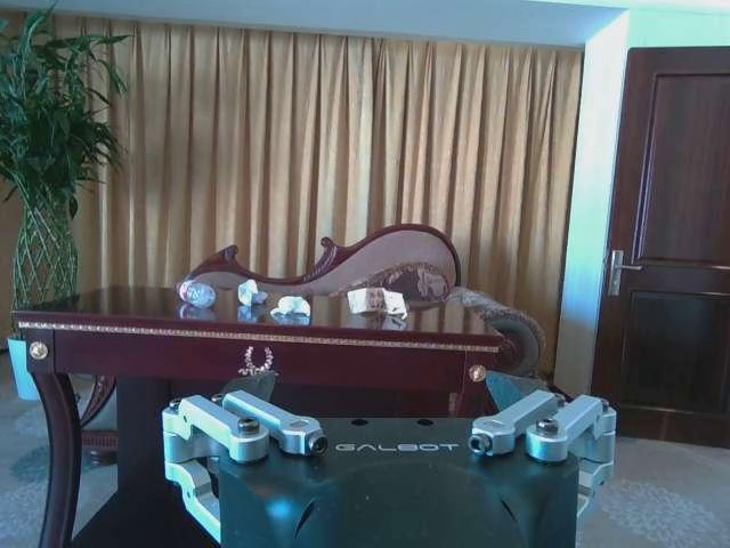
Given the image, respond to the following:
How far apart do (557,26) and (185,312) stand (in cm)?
267.7

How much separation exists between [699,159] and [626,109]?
0.44 m

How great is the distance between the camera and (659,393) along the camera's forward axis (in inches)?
92.65

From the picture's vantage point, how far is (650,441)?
235.7 centimetres

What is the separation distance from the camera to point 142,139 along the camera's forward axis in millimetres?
3096

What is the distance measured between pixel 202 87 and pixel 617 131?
8.575 feet

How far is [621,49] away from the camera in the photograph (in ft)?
7.75

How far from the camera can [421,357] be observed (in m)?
1.09

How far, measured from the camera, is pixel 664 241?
7.494 feet

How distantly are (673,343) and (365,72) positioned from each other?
2.50 meters

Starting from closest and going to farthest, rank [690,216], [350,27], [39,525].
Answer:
[39,525] < [690,216] < [350,27]

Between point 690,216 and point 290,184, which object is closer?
point 690,216

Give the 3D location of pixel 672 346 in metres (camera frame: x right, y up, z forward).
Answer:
(1.636, -0.369, 2.321)

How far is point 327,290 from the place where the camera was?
8.547ft

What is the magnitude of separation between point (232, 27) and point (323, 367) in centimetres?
284.4

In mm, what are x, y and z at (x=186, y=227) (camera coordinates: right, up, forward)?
(-1249, 349, 3196)

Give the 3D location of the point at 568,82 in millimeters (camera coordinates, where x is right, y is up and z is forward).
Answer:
(1491, 1388, 3176)

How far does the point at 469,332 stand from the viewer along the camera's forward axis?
109.6cm

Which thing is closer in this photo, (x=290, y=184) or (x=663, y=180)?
(x=663, y=180)

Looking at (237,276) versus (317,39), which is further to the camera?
(317,39)

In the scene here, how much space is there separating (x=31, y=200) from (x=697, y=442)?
149.64 inches

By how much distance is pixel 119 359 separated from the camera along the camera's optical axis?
1.09 metres

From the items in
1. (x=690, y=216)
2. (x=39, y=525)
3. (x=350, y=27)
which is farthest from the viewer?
(x=350, y=27)
